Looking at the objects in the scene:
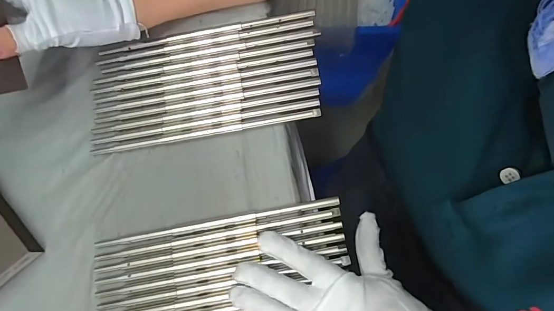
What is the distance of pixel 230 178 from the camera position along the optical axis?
318 millimetres

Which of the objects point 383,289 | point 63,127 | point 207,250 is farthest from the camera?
point 63,127

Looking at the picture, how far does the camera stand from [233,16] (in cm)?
34.3

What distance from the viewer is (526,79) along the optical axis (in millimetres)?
191

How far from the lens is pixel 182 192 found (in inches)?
12.41

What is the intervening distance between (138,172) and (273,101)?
13.9 centimetres

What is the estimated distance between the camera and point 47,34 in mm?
266

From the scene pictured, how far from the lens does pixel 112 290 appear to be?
0.974 feet

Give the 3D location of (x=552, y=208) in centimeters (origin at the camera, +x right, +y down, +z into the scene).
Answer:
(14.4, 2.8, 18.3)

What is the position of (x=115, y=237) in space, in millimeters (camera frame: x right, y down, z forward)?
(-141, 72, 307)

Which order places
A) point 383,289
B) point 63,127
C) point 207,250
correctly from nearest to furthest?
point 383,289 < point 207,250 < point 63,127

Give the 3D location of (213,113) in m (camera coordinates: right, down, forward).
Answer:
(-0.059, -0.039, 0.323)

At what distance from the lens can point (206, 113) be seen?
324 mm

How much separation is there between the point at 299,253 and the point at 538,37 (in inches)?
8.01

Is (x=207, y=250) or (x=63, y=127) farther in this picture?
(x=63, y=127)

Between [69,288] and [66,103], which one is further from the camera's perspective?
[66,103]

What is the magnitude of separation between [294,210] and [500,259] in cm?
15.1

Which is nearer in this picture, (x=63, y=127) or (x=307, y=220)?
(x=307, y=220)

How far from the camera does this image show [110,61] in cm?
34.2

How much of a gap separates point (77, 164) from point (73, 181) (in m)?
0.02

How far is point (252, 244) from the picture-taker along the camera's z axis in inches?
11.68

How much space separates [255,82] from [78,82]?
17.4cm

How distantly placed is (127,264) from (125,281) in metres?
0.01
